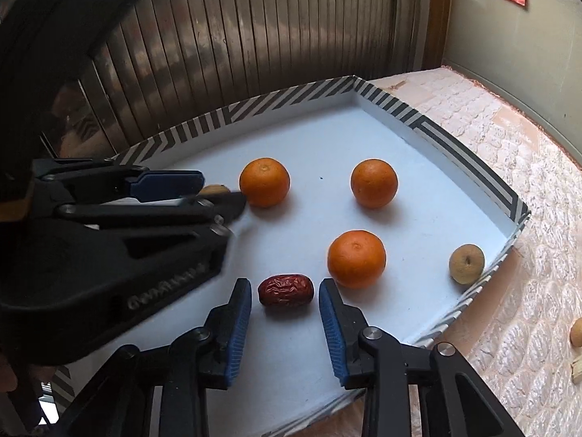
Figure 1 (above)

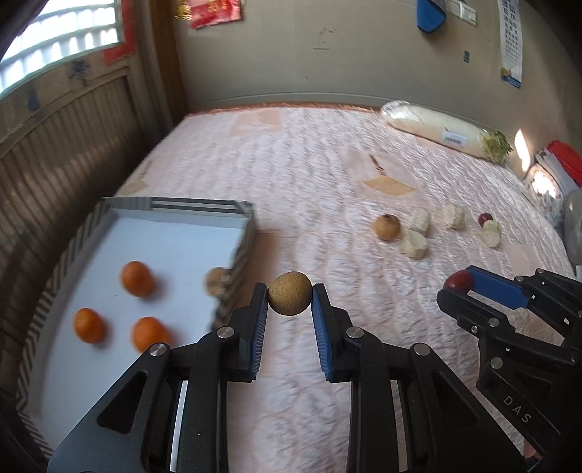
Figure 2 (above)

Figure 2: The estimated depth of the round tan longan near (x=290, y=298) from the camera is 109 mm.
